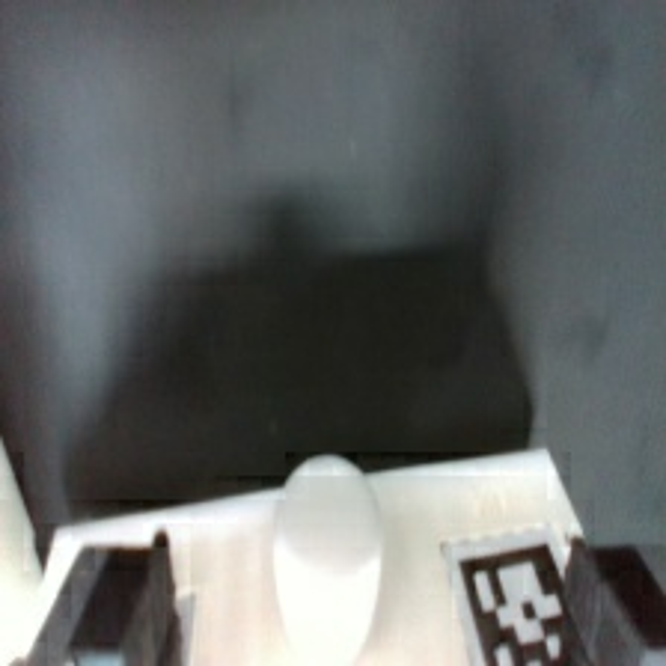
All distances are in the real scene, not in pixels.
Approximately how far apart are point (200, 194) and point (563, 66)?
0.067 metres

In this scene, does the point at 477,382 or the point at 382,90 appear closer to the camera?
the point at 382,90

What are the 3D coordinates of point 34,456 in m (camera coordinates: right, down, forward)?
(-0.062, 0.015, 0.096)

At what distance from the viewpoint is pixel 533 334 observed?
105 mm

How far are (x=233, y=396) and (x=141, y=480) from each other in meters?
0.023

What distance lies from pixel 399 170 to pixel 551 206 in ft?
0.106

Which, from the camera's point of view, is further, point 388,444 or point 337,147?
point 388,444

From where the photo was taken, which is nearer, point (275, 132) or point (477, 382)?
point (275, 132)

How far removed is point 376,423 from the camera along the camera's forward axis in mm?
107

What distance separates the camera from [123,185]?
0.082m

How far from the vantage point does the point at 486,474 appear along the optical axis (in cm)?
10.3

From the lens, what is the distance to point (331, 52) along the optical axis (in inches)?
3.13

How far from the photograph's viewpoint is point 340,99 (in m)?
0.082

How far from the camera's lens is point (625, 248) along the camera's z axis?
0.331ft

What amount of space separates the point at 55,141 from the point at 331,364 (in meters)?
0.055

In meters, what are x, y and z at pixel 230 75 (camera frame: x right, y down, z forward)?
(-0.018, -0.024, 0.078)

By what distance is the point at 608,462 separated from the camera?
0.399 feet

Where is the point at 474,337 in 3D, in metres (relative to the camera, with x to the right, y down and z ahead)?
(0.030, 0.001, 0.103)

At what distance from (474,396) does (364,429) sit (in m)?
0.026

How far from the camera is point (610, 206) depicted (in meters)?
0.097

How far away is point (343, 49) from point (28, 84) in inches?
1.99
